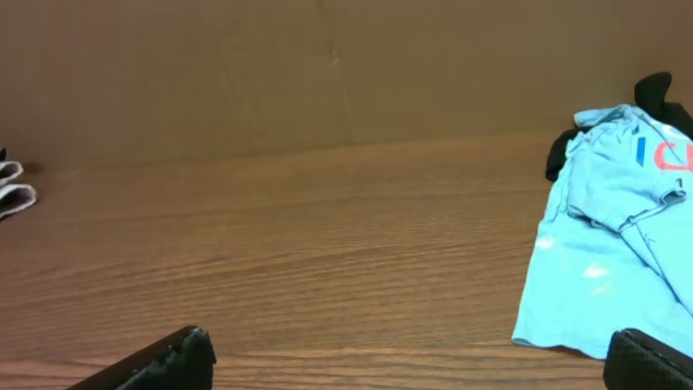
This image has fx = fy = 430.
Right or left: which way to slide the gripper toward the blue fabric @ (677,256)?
right

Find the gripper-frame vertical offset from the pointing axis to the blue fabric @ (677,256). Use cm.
down: 10.9

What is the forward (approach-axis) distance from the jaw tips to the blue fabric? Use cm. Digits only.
21.0

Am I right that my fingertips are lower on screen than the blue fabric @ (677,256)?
yes

